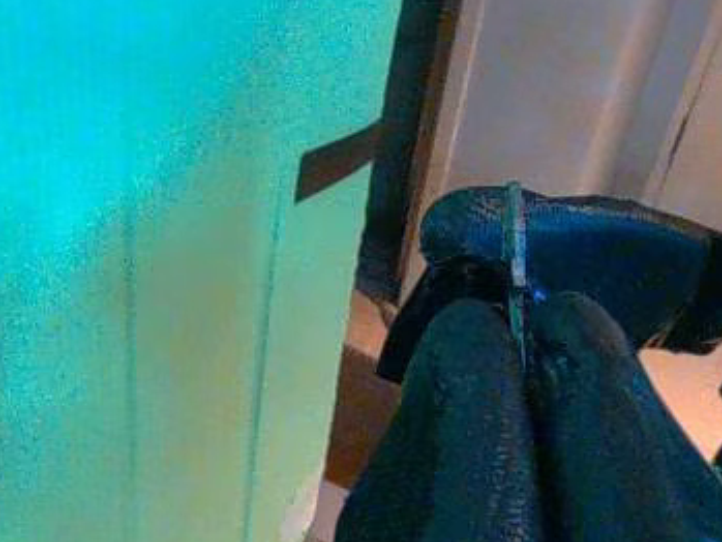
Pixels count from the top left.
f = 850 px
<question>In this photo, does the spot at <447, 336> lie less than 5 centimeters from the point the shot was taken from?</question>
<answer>No</answer>
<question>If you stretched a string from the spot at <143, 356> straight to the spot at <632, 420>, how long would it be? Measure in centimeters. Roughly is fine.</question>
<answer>Roughly 22 centimeters in a straight line.</answer>
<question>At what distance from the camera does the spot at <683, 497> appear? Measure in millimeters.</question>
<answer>60 millimeters, roughly.</answer>
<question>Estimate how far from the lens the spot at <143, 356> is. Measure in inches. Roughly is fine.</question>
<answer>I'd estimate 11 inches.</answer>
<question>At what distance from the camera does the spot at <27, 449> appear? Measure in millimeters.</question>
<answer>Depth: 228 millimeters.</answer>
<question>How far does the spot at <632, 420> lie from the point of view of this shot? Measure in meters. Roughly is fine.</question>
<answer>Looks like 0.07 meters.</answer>
